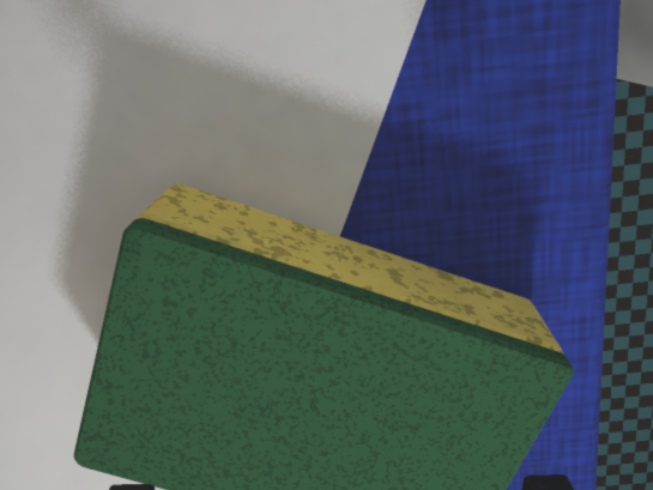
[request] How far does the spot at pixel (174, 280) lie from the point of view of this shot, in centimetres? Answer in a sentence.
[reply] Looking through the camera, the spot at pixel (174, 280) is about 13.6 centimetres away.
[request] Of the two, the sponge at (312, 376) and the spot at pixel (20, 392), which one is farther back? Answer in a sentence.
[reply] Between the spot at pixel (20, 392) and the sponge at (312, 376), the one that lies farther from the camera is the spot at pixel (20, 392).
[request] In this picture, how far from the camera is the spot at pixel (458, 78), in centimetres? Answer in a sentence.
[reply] The spot at pixel (458, 78) has a depth from the camera of 15.4 centimetres.
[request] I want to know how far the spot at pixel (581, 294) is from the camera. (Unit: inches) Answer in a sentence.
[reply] The spot at pixel (581, 294) is at a depth of 6.9 inches.
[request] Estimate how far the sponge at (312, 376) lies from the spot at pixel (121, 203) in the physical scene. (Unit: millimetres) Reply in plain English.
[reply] Straight-line distance, the spot at pixel (121, 203) to the sponge at (312, 376): 74 millimetres.
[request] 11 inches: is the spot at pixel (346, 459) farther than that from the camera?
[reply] no
